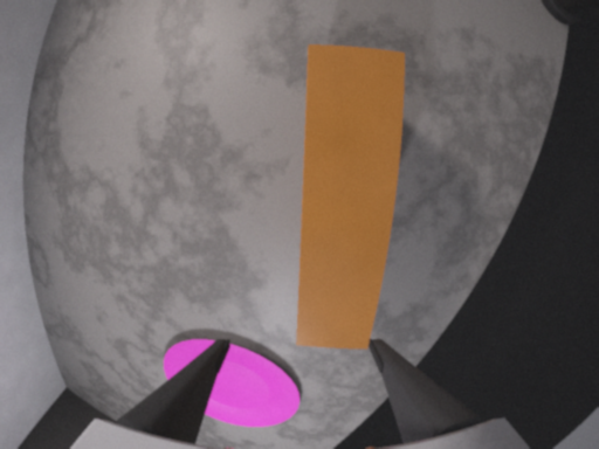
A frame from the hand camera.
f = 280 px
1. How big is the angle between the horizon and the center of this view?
71°
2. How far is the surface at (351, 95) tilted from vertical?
90°
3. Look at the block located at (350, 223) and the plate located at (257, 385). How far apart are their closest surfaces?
18.0 centimetres
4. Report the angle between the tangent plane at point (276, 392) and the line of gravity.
75°
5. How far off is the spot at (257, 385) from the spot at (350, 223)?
40.4 centimetres
